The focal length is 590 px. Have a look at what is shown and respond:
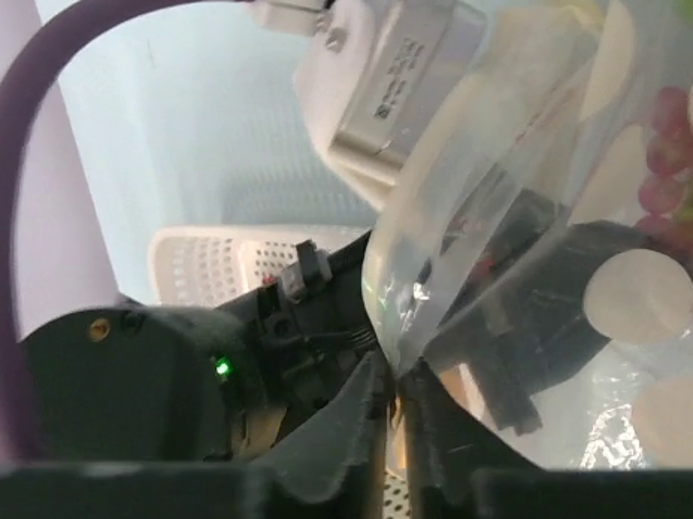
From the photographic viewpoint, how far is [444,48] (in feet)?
0.480

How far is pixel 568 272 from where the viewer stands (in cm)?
14.5

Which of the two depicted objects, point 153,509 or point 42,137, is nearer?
point 153,509

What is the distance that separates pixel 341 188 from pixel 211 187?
18.9 cm

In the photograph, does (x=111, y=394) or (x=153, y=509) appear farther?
(x=111, y=394)

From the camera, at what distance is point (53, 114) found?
2.728 feet

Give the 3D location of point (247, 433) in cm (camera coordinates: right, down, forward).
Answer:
(-2.6, 4.5, 15.1)

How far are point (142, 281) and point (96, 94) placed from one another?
0.241 m

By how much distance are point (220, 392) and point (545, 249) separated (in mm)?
88

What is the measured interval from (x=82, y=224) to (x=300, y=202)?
0.523 meters

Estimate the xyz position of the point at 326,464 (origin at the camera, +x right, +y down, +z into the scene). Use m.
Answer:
(-0.003, 0.028, 0.077)

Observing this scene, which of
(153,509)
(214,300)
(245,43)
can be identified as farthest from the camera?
(214,300)

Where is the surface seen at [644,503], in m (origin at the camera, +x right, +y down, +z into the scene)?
(0.017, 0.014, 0.030)

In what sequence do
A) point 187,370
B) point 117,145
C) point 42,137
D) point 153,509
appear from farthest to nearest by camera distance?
point 42,137 > point 117,145 > point 187,370 > point 153,509

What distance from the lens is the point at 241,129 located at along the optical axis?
52.0 centimetres

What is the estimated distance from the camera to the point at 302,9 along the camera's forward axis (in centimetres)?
16.5

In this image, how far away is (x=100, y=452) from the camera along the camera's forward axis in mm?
139

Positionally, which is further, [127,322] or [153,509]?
[127,322]

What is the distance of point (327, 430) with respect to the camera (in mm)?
92

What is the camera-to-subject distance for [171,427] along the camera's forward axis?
139 millimetres

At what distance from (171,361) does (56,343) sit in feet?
0.096

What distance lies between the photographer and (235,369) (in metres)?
0.153

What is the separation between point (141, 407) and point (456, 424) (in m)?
0.082
